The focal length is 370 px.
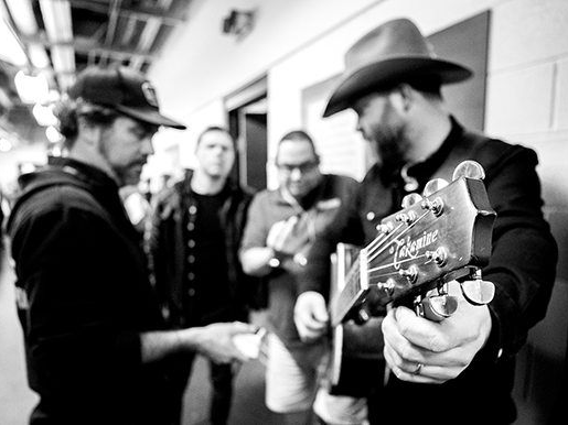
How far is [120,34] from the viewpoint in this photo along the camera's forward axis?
236 inches

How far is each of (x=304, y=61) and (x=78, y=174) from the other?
183 centimetres

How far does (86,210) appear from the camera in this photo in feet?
3.56

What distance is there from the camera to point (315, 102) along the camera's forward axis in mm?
2594

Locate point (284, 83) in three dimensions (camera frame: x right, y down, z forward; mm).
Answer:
(-1, -1006, 2856)

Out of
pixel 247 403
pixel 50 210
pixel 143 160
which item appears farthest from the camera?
pixel 247 403

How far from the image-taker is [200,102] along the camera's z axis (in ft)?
16.0

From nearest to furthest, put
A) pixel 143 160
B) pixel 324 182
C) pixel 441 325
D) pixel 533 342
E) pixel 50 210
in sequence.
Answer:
pixel 441 325 → pixel 50 210 → pixel 533 342 → pixel 143 160 → pixel 324 182

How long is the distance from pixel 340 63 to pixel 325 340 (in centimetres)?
159

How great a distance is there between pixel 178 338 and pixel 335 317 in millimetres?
531

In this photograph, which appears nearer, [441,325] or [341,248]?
[441,325]

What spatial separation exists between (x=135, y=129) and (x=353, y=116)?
130 cm

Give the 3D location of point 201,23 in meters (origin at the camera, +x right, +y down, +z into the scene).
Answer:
(-1.01, -2.31, 4.50)

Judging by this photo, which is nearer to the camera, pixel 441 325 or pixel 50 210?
pixel 441 325

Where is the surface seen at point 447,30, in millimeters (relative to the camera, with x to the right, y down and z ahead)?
(652, -729, 1467)

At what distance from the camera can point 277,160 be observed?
6.59ft

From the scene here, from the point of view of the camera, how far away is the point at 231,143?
94.0 inches

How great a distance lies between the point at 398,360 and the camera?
22.6 inches

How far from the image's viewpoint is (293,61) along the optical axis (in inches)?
107

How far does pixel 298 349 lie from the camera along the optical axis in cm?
190

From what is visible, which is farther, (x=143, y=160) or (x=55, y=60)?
(x=55, y=60)

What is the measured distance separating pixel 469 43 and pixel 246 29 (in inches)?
94.0

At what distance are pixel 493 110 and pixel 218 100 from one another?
3.35m
